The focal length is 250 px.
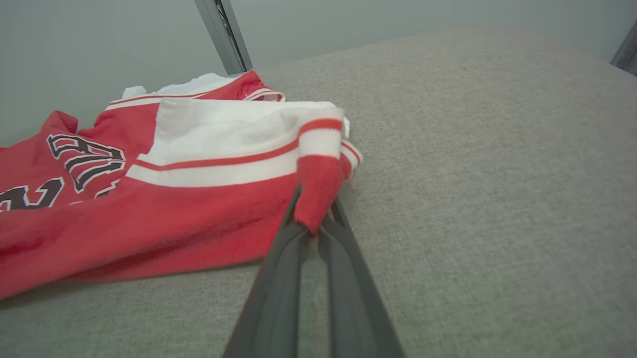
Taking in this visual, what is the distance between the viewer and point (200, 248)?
0.117 m

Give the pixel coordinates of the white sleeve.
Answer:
(234, 129)

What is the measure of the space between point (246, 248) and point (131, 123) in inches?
6.51

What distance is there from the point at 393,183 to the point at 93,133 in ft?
0.808

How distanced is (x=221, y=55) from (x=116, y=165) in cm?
47.9

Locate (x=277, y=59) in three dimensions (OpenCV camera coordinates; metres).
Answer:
(-0.090, -0.273, 0.570)

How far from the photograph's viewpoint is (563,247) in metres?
0.103

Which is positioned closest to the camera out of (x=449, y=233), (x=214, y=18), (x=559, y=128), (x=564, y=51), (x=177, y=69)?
(x=449, y=233)

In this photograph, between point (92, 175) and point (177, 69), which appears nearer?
point (92, 175)

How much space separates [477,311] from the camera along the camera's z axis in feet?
0.308

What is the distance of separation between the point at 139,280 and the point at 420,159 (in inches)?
6.69

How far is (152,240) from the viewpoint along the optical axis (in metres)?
0.112

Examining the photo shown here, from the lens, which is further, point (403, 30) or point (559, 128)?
point (403, 30)

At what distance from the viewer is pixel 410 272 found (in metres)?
0.106

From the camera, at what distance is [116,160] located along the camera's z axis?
16.5 centimetres

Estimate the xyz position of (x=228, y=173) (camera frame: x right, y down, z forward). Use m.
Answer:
(-0.042, -0.001, 0.117)

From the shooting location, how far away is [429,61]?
0.233 metres

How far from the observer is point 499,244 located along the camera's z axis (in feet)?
0.356
